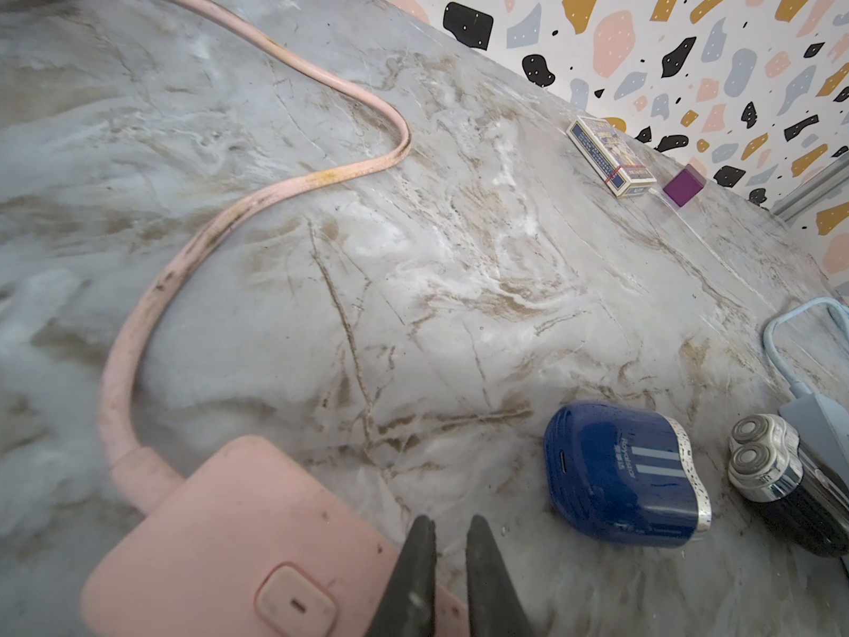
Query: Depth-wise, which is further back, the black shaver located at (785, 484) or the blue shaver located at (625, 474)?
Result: the black shaver
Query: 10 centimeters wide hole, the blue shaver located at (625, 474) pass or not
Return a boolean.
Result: true
